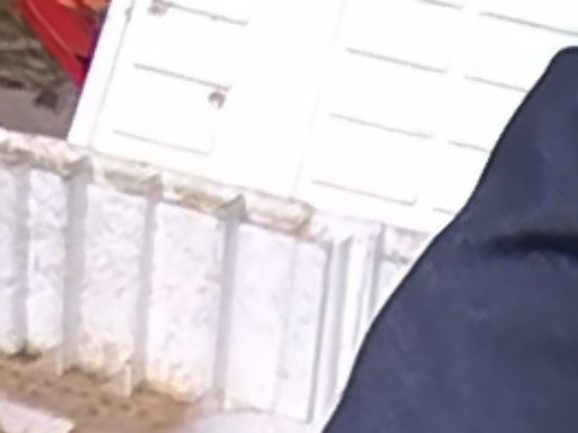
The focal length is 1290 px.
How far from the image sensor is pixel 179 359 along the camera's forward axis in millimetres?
792

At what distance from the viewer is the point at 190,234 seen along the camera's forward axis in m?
0.768

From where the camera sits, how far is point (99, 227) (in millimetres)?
789

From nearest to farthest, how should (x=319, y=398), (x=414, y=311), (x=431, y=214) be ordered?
1. (x=414, y=311)
2. (x=319, y=398)
3. (x=431, y=214)

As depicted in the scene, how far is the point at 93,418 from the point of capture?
0.732 meters

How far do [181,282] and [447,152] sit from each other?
22.3 cm

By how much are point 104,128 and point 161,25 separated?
0.084 metres

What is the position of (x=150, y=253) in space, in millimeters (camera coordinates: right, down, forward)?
(-82, 22, 778)

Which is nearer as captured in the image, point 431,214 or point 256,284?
point 256,284

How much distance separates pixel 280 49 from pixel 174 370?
0.816 feet

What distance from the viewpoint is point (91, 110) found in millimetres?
899

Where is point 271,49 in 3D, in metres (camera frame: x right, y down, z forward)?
(-0.012, -0.118, 0.912)

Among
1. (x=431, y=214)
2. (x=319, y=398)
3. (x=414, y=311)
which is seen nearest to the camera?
(x=414, y=311)

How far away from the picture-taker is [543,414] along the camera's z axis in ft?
1.062

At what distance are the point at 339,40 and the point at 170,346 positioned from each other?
25.5cm

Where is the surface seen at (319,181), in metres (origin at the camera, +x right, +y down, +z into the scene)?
(0.021, -0.024, 0.889)

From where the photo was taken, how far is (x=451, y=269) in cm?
35.0

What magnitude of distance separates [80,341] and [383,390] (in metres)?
0.491

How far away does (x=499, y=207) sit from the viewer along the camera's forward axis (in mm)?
353

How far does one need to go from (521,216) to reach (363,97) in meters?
0.565

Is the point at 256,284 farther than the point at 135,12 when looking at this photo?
No

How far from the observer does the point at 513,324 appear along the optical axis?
13.28 inches

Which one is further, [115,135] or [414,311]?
[115,135]
